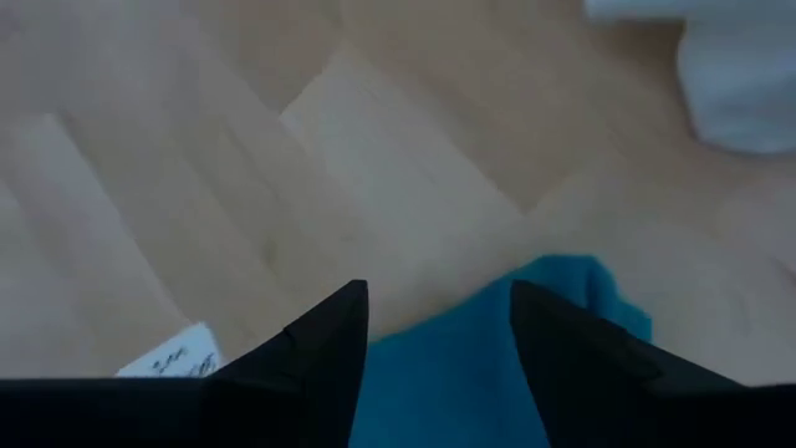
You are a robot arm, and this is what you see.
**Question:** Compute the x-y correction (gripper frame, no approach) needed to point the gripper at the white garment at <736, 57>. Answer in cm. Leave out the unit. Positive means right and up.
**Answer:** [9.8, 6.1]

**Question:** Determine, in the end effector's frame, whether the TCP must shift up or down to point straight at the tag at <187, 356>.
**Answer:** down

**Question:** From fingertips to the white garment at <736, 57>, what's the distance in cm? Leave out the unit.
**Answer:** 12.4

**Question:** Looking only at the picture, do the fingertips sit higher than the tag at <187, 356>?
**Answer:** yes

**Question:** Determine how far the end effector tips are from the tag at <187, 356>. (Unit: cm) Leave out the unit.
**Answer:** 12.2

